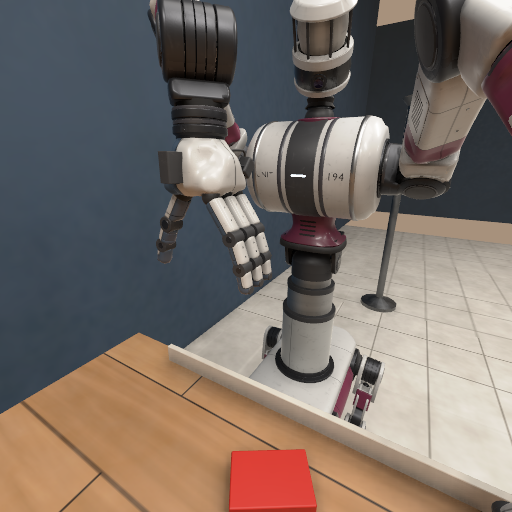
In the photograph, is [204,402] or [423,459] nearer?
[423,459]

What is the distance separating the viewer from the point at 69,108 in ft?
3.392

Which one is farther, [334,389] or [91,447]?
[334,389]

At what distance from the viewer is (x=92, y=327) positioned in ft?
4.150

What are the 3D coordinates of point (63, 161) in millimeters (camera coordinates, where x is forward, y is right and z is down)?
(1047, -731, -359)

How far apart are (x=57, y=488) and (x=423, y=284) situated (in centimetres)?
329.0

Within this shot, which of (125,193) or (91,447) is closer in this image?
(91,447)

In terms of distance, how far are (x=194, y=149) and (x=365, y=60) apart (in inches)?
235.09

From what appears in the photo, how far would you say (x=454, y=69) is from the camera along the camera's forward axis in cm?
28.2

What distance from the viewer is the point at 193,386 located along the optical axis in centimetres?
44.9

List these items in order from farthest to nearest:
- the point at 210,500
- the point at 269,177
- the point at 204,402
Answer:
the point at 269,177, the point at 204,402, the point at 210,500

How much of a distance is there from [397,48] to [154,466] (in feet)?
27.636

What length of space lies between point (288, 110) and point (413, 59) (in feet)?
18.661

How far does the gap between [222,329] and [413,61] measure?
7.439m

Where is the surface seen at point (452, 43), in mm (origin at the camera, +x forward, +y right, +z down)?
(260, 185, -201)

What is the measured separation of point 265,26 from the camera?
6.692 feet

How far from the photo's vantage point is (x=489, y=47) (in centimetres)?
21.7

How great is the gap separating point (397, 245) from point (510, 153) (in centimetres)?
400.9

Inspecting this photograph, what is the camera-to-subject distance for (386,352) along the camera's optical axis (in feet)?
6.087

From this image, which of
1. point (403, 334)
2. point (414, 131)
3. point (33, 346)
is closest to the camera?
point (414, 131)

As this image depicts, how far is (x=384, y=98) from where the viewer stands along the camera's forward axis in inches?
261.36

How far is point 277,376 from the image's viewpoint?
2.859ft

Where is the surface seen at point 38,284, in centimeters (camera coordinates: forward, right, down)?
(104.5, -82.4, 10.8)
